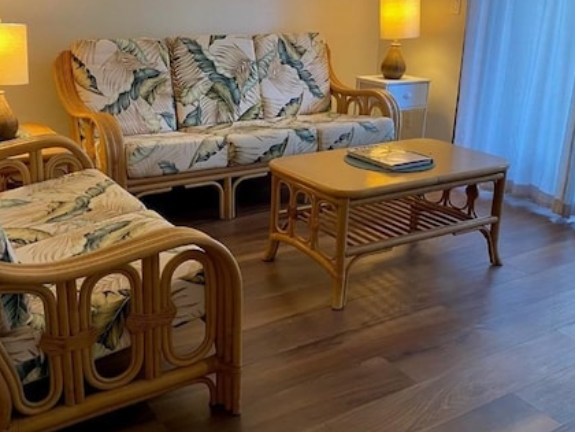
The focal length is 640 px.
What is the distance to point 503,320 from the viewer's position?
2464 millimetres

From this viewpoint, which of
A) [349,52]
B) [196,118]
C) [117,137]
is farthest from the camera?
[349,52]

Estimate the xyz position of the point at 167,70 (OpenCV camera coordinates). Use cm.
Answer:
(-68, -83, 360)

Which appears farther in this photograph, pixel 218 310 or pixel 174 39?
pixel 174 39

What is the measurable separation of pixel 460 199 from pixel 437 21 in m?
1.26

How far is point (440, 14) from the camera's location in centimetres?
428

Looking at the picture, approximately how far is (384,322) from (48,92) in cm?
236

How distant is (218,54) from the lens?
3.77 meters

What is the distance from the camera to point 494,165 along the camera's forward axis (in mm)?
2806

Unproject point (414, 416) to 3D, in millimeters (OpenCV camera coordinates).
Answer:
(366, 579, 1886)

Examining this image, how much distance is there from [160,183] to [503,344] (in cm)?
179

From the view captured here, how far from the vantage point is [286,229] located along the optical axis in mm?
2885

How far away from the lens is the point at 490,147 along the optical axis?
13.0ft

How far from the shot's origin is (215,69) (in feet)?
12.3

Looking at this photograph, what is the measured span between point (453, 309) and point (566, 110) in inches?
64.5

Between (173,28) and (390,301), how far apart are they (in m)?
2.26

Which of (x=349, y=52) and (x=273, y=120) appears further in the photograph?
(x=349, y=52)

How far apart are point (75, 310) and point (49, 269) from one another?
127mm

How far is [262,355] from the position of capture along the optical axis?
2149 mm

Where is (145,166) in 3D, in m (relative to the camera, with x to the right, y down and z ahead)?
(-0.70, -0.24, 3.12)

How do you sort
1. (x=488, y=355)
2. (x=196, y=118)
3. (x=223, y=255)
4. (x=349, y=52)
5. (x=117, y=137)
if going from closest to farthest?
(x=223, y=255)
(x=488, y=355)
(x=117, y=137)
(x=196, y=118)
(x=349, y=52)

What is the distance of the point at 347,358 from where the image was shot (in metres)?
2.17

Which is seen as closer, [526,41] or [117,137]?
[117,137]
